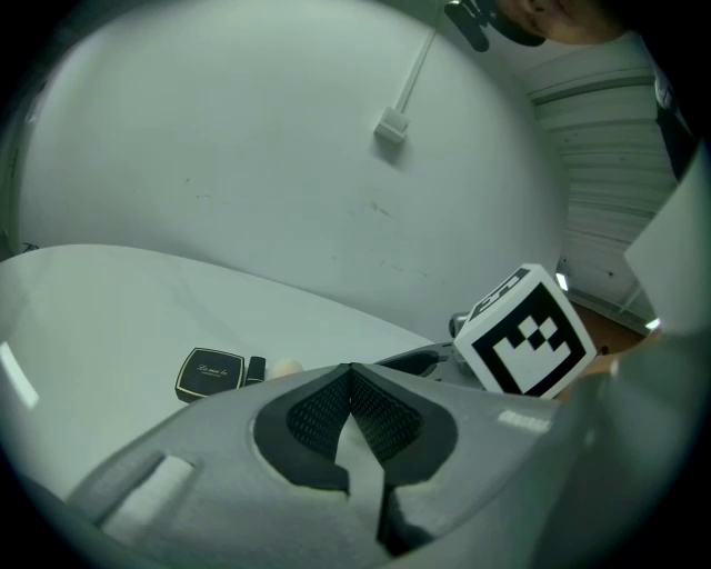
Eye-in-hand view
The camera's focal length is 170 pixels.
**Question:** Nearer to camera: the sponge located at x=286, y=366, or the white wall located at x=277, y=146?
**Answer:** The sponge.

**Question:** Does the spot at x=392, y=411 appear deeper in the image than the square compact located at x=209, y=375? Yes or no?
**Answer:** No.

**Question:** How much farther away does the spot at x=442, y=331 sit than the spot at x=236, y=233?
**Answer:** 0.324 m.

